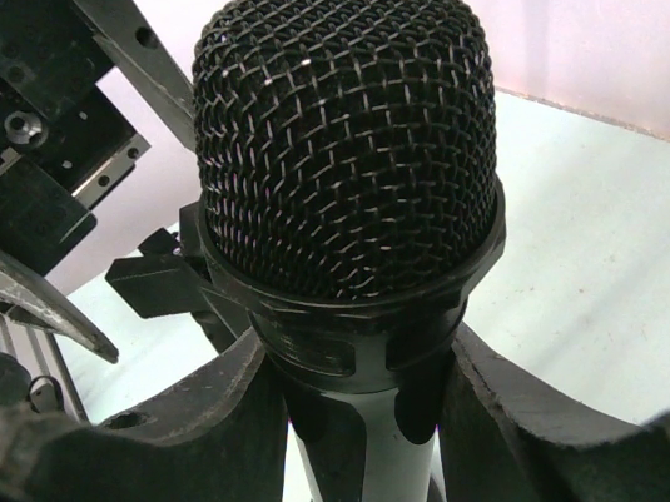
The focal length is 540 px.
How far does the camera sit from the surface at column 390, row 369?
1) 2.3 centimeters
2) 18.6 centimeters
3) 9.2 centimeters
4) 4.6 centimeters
3)
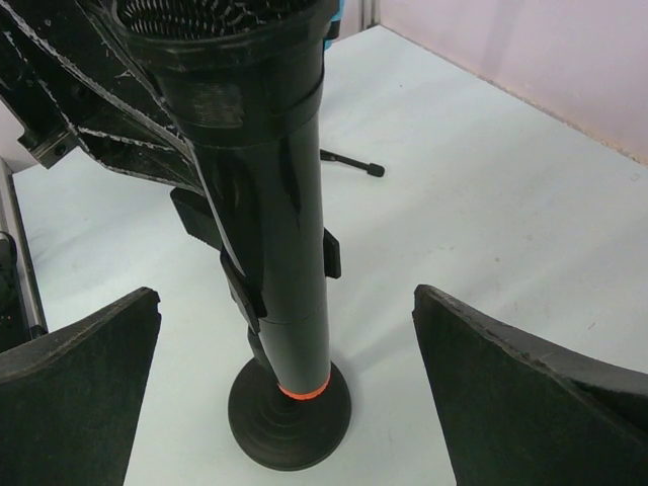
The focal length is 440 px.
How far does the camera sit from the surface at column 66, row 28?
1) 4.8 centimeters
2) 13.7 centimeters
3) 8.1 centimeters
2)
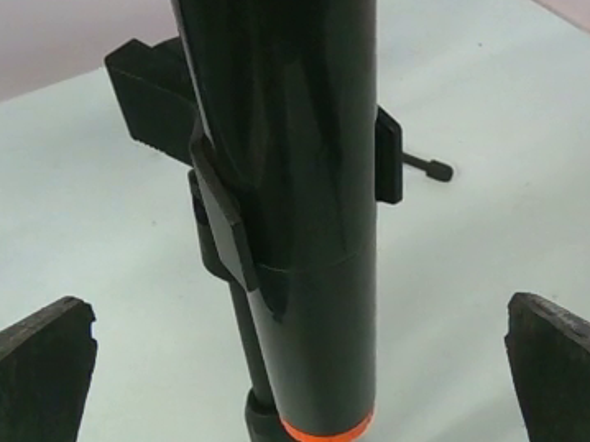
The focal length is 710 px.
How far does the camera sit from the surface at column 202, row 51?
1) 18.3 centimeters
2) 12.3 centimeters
2)
